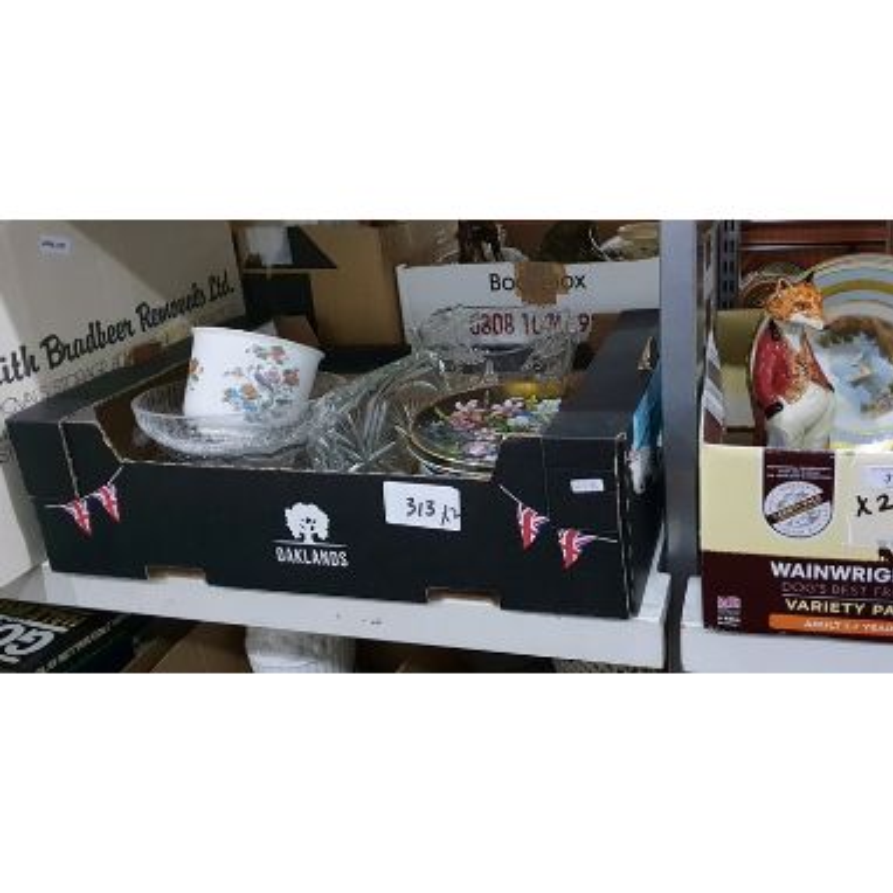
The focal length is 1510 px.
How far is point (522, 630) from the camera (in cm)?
146.0
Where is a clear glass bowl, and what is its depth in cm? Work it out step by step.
Position in the image: (225, 428)
Opposite edges: (139, 426), (323, 412)
Size in the image = sqrt((323 - 139)^2 + (426 - 412)^2) = 185 px
Physical size ≈ 19.2 cm
Depth = focal length * physical size / size in the image = 1510 * 19.2 / 185 = 156.7 cm
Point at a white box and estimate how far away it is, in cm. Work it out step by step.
Position in the image: (531, 288)
Opposite edges: (400, 291), (660, 284)
Size in the image = sqrt((660 - 400)^2 + (291 - 284)^2) = 260 px
Physical size ≈ 31.2 cm
Depth = focal length * physical size / size in the image = 1510 * 31.2 / 260 = 181.2 cm
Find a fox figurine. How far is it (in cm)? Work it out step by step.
Position in the image: (793, 370)
Opposite edges: (788, 281), (798, 447)
Size in the image = sqrt((798 - 788)^2 + (447 - 281)^2) = 166 px
Physical size ≈ 16.1 cm
Depth = focal length * physical size / size in the image = 1510 * 16.1 / 166 = 146.5 cm
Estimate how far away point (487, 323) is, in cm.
182.7
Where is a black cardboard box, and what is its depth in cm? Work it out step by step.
Position in the image: (361, 508)
Opposite edges: (33, 499), (660, 503)
Size in the image = sqrt((660 - 33)^2 + (503 - 499)^2) = 627 px
Physical size ≈ 61.0 cm
Depth = focal length * physical size / size in the image = 1510 * 61.0 / 627 = 146.9 cm
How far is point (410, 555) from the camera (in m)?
1.46
